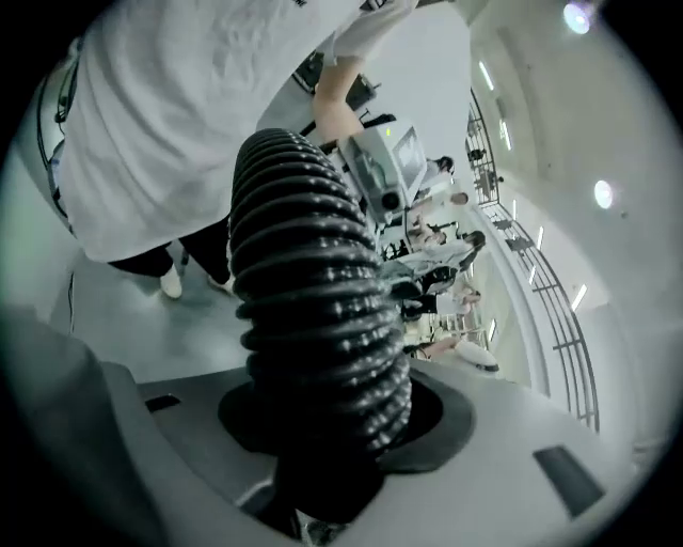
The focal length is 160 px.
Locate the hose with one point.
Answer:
(320, 310)

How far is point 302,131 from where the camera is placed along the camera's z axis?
4.901 feet
